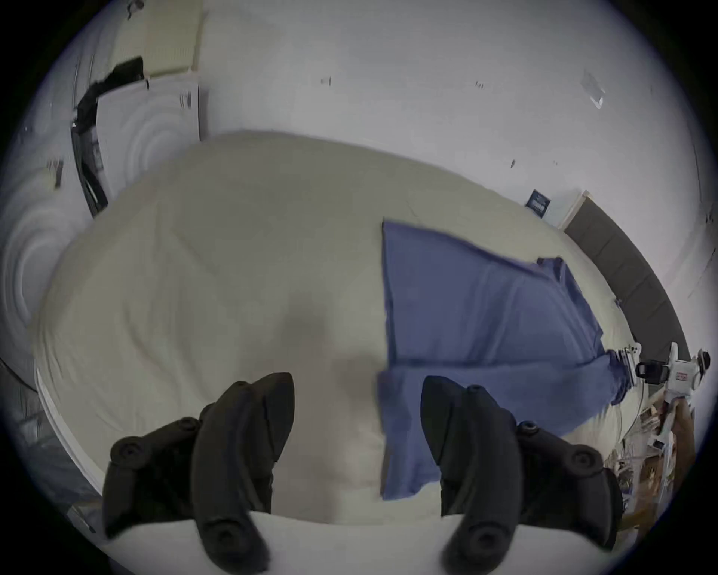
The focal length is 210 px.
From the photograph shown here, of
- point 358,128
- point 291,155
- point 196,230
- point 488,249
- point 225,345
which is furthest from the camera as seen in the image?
point 358,128

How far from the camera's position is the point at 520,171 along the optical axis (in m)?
0.803

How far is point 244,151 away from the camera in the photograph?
0.551 metres

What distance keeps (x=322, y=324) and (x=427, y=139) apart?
97.6 cm

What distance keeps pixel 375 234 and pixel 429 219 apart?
158 mm

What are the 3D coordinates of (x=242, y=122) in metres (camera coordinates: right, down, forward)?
(-0.572, -0.807, 0.722)

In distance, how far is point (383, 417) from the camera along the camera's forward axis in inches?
6.72

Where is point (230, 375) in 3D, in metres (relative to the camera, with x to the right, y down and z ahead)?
(-0.122, 0.082, 0.166)

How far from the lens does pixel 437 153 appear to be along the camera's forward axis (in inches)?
32.48

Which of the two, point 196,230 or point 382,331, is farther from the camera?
point 196,230

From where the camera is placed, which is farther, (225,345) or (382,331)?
(382,331)

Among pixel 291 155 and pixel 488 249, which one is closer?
pixel 488 249

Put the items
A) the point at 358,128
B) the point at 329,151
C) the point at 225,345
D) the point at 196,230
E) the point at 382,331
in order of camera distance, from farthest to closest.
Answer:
the point at 358,128 → the point at 329,151 → the point at 196,230 → the point at 382,331 → the point at 225,345

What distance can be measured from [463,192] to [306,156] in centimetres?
55.4

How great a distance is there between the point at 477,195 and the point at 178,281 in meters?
0.910

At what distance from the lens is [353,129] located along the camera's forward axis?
0.776 m

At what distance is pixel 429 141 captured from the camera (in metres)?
0.787

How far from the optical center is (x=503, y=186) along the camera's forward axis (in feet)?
2.913

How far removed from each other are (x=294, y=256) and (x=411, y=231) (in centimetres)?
20.8

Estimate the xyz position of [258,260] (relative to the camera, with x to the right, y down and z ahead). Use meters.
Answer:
(-0.131, -0.036, 0.255)

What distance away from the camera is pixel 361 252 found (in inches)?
11.82

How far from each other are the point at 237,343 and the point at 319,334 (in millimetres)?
86

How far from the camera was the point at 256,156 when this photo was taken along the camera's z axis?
20.33 inches
